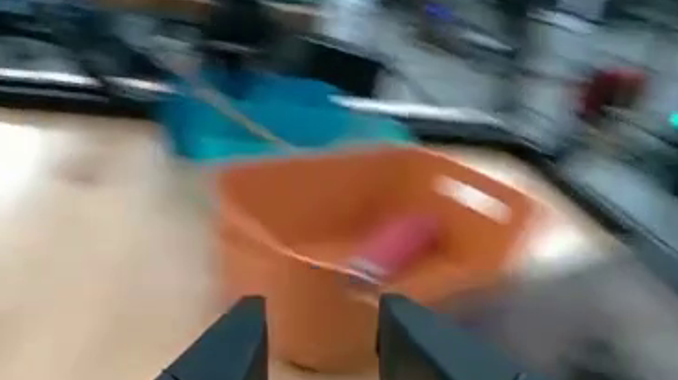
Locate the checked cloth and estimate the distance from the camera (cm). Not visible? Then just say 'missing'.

missing

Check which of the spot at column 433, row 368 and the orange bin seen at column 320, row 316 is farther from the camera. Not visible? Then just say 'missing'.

The orange bin seen at column 320, row 316.

